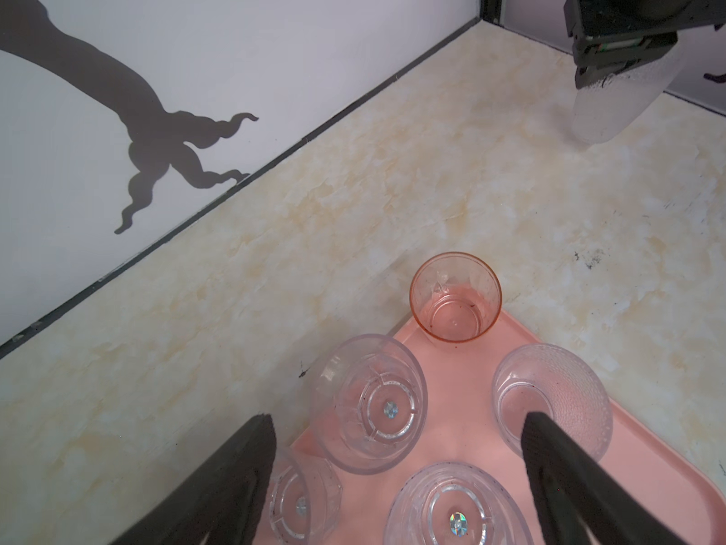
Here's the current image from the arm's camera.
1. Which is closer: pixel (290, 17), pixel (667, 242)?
Of pixel (290, 17) and pixel (667, 242), the lower depth value goes to pixel (667, 242).
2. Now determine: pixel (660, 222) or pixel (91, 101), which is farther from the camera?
Of pixel (660, 222) and pixel (91, 101), the more distant from the viewpoint is pixel (91, 101).
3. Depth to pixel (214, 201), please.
The image puts pixel (214, 201) at a depth of 518 millimeters.
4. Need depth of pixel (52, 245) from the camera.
The estimated depth of pixel (52, 245) from the camera is 452 millimeters.
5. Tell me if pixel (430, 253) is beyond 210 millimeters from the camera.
yes
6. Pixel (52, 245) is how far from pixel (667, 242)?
A straight line from pixel (667, 242) to pixel (52, 245) would be 744 millimeters long.
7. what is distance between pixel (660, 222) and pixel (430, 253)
Between pixel (660, 222) and pixel (430, 253), the distance is 246 millimeters.
